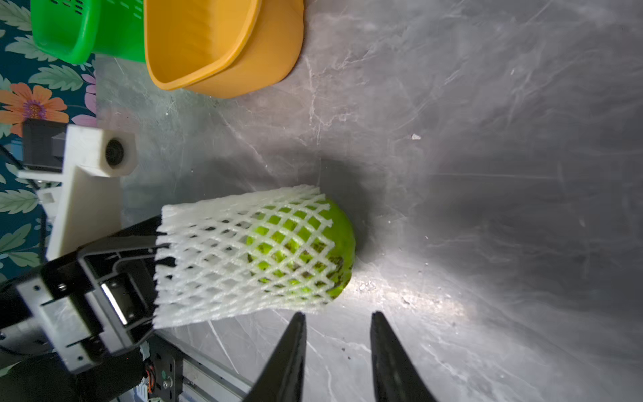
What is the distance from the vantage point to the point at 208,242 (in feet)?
0.41

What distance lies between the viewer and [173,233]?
12.7cm

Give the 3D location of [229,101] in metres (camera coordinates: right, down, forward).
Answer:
(-0.121, -0.104, 0.266)

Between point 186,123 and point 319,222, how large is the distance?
0.925 feet

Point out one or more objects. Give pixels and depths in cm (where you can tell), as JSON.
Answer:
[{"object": "foam net", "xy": [226, 257]}, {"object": "counter", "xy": [486, 139], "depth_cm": 14.1}, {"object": "netted custard apple", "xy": [316, 244], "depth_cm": 13.5}]

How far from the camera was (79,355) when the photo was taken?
13.5 centimetres

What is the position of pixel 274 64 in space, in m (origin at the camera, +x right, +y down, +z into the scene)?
(-0.049, -0.106, 0.194)

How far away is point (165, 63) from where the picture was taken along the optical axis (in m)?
0.23

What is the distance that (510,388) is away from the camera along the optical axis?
0.14m

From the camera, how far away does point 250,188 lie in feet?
0.81

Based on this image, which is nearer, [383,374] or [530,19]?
[383,374]

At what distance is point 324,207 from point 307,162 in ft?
0.23

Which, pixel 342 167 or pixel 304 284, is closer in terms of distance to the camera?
pixel 304 284

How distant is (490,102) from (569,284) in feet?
0.35

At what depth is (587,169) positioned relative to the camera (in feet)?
0.39

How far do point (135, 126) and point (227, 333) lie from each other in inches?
14.56

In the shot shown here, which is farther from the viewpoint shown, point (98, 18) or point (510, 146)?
point (98, 18)

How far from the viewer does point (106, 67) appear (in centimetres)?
46.1
